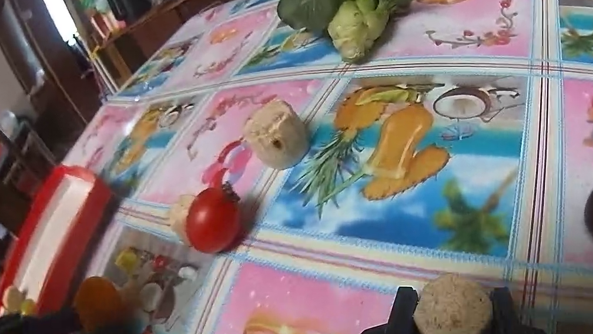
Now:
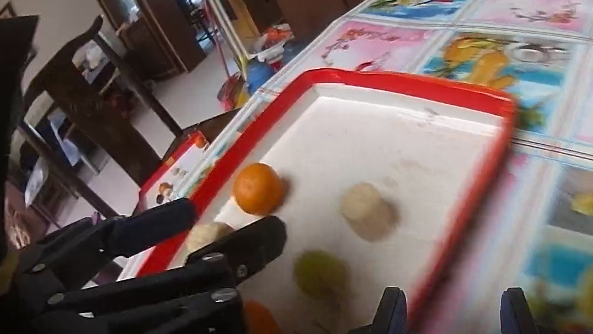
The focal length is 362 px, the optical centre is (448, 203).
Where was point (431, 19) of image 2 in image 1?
[147, 93]
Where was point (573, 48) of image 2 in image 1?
[201, 99]
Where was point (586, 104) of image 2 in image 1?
[168, 161]
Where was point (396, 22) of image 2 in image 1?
[129, 102]
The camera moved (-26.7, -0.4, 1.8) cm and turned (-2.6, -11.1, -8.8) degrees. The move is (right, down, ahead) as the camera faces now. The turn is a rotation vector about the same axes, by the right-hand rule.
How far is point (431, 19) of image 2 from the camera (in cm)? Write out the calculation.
Same point in image 1: (147, 93)
Lens distortion: too large to triangulate
Depth by eye ≈ 36.1 cm
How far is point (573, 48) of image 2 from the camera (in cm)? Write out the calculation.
Same point in image 1: (201, 99)
Lens distortion: too large to triangulate
Depth by eye ≈ 28.2 cm
